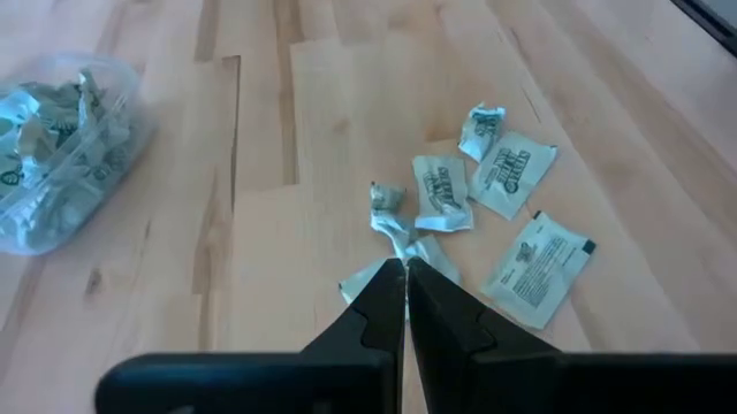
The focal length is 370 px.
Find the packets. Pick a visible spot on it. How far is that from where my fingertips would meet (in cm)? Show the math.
Where the fingertips would meet: at (406, 275), depth ≈ 11.0 cm
Packets: at (484, 183), depth ≈ 22.5 cm
Ahead = object depth − fingertip depth = 22.5 − 11.0 = 11.5 cm
Right of the fingertips ≈ 5.8 cm
Down from the fingertips ≈ -3.6 cm
Straight-line distance = √(ahead² + right² + down²) = √(11.5² + 5.8² + (-3.6)²) = 13.4 cm
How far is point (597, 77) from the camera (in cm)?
26.5
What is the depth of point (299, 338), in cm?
18.9
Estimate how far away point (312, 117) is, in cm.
27.3
